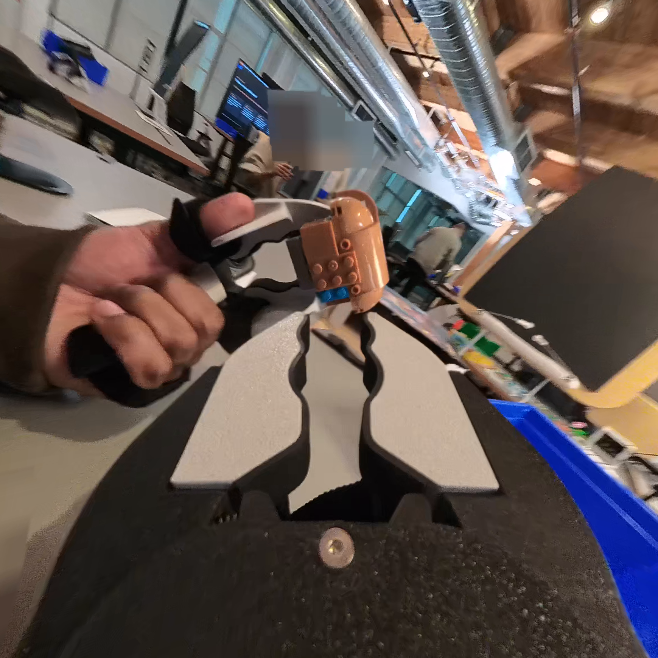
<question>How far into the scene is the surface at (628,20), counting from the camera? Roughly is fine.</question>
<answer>2.54 m.</answer>
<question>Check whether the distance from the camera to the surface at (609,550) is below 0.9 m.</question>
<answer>Yep.</answer>
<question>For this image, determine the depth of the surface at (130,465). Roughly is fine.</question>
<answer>0.07 m.</answer>
